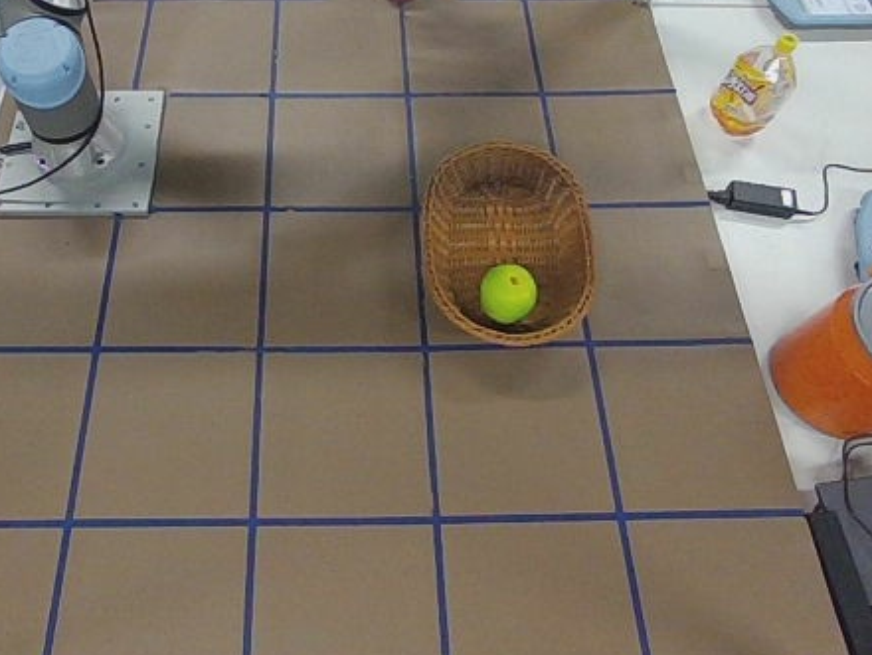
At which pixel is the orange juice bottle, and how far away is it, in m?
(756, 90), 1.263 m
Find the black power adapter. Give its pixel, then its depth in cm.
(756, 198), 125.6 cm
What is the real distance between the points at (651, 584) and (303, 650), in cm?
43.5
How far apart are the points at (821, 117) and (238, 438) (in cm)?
120.9
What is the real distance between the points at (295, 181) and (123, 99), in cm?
34.7
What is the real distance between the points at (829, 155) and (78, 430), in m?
1.35
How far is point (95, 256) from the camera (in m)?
1.14
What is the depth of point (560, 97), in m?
1.29
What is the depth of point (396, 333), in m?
1.07
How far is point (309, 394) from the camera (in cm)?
102.8
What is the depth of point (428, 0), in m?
1.41
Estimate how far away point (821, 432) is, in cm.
106.5
